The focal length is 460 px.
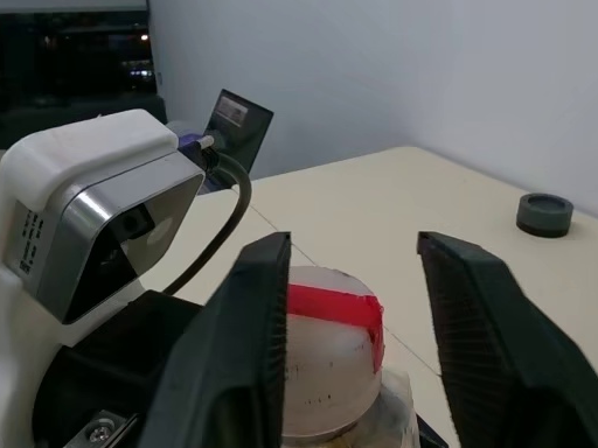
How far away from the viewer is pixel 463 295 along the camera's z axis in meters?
0.074

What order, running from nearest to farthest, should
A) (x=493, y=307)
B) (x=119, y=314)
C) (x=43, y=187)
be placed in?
1. (x=493, y=307)
2. (x=43, y=187)
3. (x=119, y=314)

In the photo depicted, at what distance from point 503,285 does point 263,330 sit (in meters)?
0.038

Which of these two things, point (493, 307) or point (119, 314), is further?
point (119, 314)

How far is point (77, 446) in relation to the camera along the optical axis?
4.76 inches

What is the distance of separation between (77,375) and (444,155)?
2.672 feet

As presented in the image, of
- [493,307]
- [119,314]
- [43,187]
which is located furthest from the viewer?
[119,314]

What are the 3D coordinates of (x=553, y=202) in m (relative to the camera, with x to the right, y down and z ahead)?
(0.351, -0.030, 0.623)

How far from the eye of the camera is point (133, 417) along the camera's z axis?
127 mm

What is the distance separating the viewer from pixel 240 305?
0.220 ft

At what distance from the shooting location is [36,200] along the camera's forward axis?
0.341 ft

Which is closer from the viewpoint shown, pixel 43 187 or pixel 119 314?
pixel 43 187

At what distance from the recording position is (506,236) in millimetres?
586

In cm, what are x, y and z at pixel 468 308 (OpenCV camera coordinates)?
(2.7, 1.3, 7.2)

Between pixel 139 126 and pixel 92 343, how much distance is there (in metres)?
0.068

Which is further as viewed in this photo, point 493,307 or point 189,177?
point 189,177

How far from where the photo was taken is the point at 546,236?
59.1 cm

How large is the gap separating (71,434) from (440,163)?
2.539 ft

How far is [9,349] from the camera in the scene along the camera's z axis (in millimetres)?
129

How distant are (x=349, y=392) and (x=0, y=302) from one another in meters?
0.093

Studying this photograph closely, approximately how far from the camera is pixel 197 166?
133 millimetres

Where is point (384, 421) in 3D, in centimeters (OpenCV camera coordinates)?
(2.2, 5.0, 11.7)
